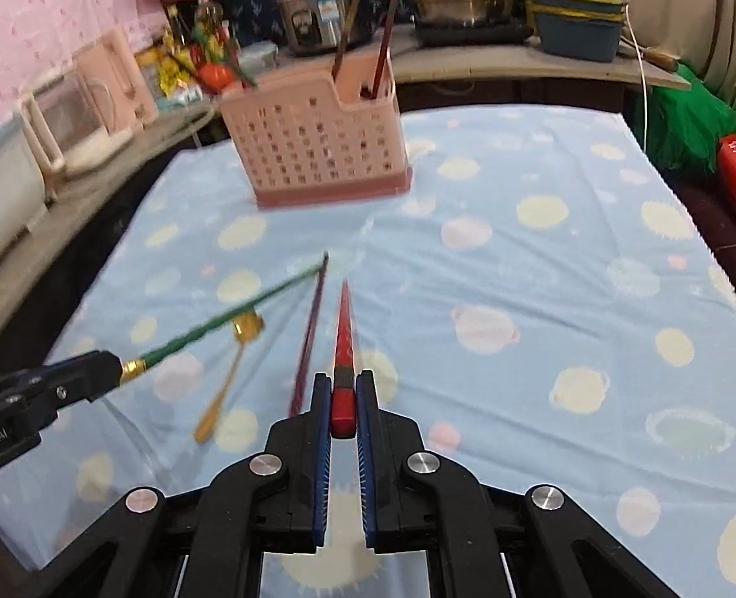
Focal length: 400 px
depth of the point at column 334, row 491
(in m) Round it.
0.21

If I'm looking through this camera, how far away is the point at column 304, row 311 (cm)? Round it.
32

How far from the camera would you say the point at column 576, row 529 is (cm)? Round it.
6

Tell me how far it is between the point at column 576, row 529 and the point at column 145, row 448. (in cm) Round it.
29

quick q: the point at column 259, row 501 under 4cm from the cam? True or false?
false

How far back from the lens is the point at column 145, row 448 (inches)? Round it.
10

